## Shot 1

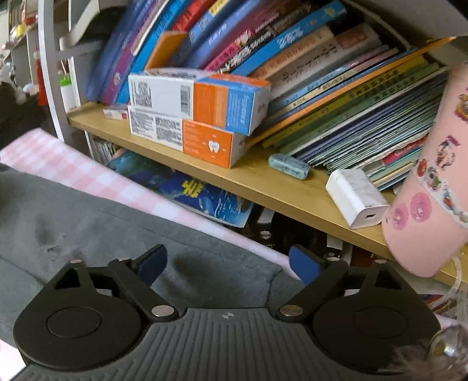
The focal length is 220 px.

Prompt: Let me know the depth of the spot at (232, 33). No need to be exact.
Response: Maybe 18 cm.

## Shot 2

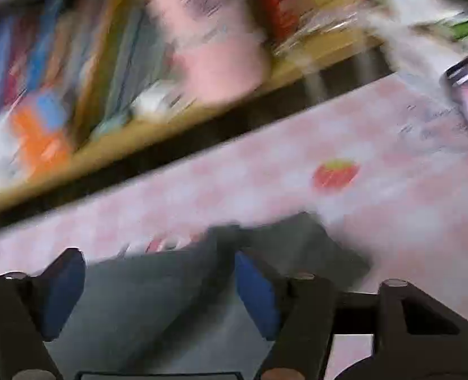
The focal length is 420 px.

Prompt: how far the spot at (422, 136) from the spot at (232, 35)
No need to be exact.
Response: They're about 20 cm apart.

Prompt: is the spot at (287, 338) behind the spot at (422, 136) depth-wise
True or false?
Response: false

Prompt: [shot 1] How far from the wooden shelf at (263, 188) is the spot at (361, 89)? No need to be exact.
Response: The distance is about 13 cm.

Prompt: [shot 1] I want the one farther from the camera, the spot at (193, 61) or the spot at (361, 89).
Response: The spot at (193, 61) is further.

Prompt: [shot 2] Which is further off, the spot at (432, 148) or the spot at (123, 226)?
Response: The spot at (123, 226), I'd say.

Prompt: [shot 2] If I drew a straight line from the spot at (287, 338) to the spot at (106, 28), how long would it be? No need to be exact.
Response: 44 cm or so.

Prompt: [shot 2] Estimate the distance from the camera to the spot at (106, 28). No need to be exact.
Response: Roughly 43 cm.

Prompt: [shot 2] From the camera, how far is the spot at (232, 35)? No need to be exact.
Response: Its depth is about 39 cm.

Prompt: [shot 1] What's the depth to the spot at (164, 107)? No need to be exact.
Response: It's about 20 cm away.

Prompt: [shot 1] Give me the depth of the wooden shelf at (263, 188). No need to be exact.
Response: 19 cm from the camera.

